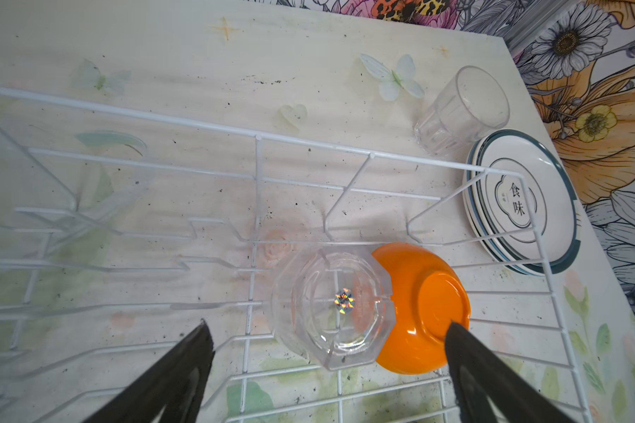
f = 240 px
For the longest reach from an image edge to the orange bowl at (429, 297), should the arm enter from the left or right edge? Format: JSON
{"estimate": "left"}
Suppose the orange bowl at (429, 297) and a cup placed at the exact middle of the image trade positions. Which way does the cup travel, left or right? Format: JSON
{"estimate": "right"}
